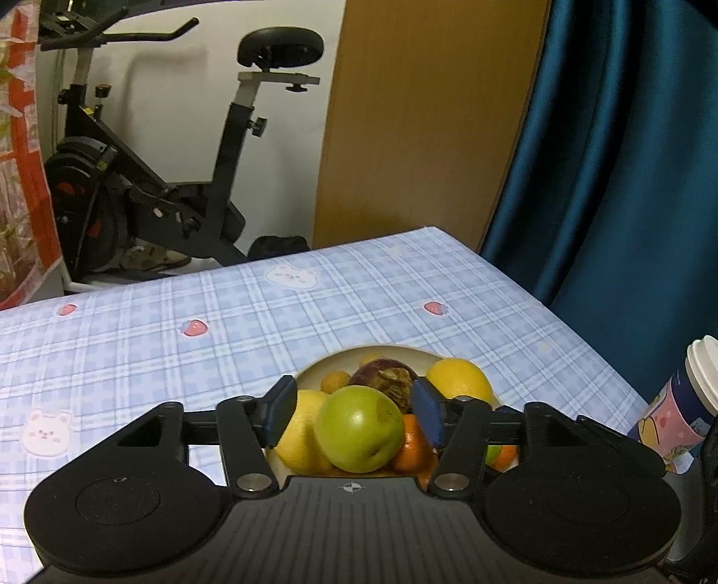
- estimated 3D distance, the point at <599, 147> to the point at <489, 291> (m): 0.298
- the point at <452, 252> depth value (m): 0.494
- the point at <607, 353> depth (m): 0.410
- lens-to-point at <489, 291> distance (m): 0.428
- depth at the point at <270, 127> (m): 0.986
- which farther the point at <623, 158> or the point at <463, 155>: point at <463, 155>
- the point at <599, 147> range from camera (m): 0.375
